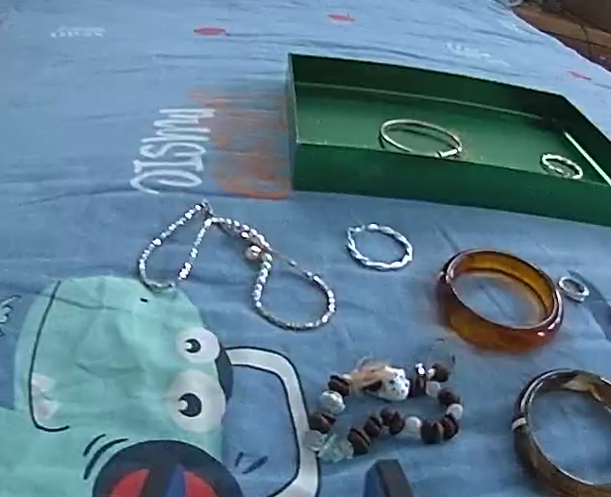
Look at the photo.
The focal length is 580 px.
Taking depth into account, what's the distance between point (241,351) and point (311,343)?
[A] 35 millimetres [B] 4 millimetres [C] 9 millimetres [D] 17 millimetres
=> [A] 35 millimetres
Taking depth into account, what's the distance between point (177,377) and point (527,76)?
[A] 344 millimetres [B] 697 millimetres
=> [B] 697 millimetres
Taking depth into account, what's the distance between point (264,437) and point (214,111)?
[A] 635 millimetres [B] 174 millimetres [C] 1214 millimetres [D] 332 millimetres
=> [D] 332 millimetres
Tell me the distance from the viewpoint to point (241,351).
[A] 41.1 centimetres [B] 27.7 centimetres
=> [B] 27.7 centimetres
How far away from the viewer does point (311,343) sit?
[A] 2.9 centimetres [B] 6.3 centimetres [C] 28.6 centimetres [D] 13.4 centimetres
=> [C] 28.6 centimetres
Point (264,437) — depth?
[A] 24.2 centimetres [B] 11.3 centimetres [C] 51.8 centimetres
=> [A] 24.2 centimetres
